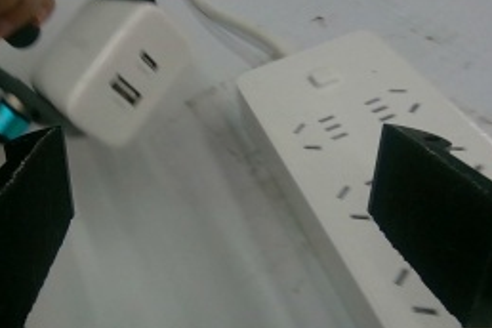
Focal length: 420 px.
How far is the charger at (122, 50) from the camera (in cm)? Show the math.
Real span ≈ 4.9 cm
Opposite edges: (69, 119), (156, 7)
Apparent span = sqrt((156 - 69)^2 + (119 - 7)^2) = 142 px
Distance from the camera = focal length * real span / apparent span = 420 * 4.9 / 142 = 14.5 cm
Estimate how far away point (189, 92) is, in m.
0.286
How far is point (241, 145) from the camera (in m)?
0.248
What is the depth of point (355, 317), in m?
0.172
